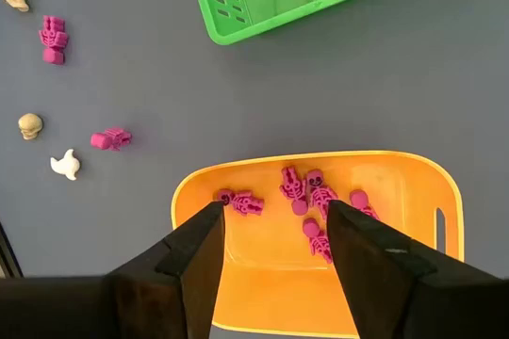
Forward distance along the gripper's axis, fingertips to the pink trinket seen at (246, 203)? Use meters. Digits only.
0.101
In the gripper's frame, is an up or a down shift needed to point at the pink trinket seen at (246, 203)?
down
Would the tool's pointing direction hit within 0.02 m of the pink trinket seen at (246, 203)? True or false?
false
